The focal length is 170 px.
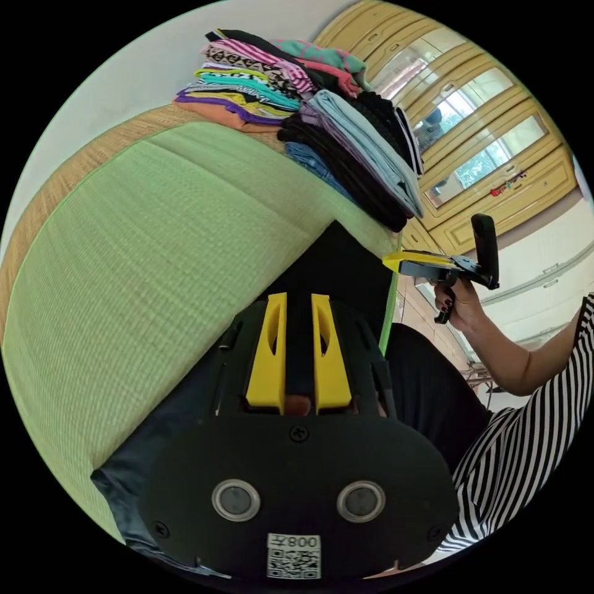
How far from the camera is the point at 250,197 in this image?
0.904 feet

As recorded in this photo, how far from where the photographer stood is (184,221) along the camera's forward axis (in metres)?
0.213

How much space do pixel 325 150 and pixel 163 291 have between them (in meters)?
0.449

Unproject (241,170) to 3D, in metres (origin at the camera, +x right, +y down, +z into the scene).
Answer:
(-0.125, -0.274, 0.286)

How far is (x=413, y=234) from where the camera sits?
4.011 feet

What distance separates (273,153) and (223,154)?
133 mm

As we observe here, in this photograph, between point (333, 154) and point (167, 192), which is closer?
point (167, 192)

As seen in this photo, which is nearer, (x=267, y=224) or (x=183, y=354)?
(x=183, y=354)

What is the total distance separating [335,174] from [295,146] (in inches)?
5.09

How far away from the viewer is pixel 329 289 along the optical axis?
278 millimetres

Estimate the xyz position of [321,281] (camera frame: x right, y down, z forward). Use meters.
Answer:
(0.032, -0.034, 0.277)

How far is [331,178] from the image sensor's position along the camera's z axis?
1.238 feet

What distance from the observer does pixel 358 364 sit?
0.245ft

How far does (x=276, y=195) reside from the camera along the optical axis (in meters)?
0.302

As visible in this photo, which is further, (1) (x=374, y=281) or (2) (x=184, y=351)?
(1) (x=374, y=281)

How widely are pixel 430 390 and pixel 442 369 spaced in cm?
4.8

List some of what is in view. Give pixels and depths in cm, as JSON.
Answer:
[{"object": "green woven mat", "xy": [155, 248], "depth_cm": 18.6}]

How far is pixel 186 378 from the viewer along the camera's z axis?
16.4 centimetres
